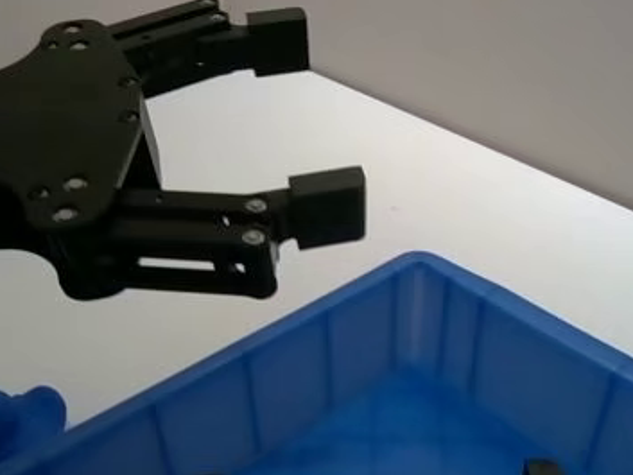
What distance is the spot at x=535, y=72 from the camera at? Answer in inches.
23.4
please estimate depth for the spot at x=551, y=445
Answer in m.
0.340
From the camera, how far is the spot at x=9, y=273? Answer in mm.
502
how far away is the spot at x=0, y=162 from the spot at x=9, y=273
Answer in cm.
36.4
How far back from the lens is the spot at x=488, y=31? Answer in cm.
61.7
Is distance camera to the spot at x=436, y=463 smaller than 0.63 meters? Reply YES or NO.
YES
